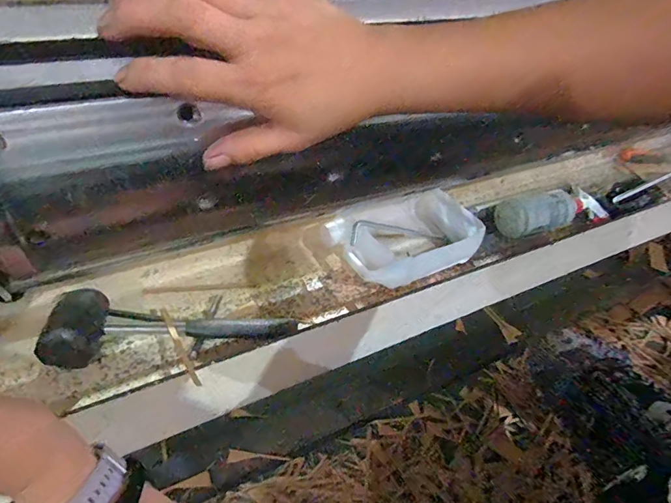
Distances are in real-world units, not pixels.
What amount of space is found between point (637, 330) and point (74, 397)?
1.262 metres

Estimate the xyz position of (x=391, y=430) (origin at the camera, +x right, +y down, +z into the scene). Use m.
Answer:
(0.118, 0.379, 0.883)

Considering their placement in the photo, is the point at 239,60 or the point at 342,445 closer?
the point at 239,60

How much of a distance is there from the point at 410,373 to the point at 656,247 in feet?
2.457

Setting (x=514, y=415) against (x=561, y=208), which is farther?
(x=514, y=415)

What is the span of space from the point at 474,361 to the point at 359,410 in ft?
0.969

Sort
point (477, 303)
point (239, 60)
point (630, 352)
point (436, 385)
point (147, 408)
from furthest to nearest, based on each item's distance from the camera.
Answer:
1. point (630, 352)
2. point (436, 385)
3. point (477, 303)
4. point (147, 408)
5. point (239, 60)

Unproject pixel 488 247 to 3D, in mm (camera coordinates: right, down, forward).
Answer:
(270, -7, 736)

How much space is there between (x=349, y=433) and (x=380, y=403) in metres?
0.097

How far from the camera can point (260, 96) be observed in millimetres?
239

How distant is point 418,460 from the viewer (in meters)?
0.851

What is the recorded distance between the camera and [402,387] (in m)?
0.943

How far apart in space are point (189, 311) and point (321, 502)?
45.9 cm

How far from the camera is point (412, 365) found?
968 millimetres

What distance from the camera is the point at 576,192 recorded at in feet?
2.612

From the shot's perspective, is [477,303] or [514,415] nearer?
[477,303]

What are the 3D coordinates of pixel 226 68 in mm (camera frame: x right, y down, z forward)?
(-60, -100, 228)

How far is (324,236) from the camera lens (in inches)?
26.95

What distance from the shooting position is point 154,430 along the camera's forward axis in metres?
0.477

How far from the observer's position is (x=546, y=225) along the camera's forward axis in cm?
73.6

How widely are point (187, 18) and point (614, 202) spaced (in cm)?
88.3

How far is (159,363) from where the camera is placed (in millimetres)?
520

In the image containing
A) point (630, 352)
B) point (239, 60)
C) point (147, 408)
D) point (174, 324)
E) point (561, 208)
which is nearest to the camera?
point (239, 60)
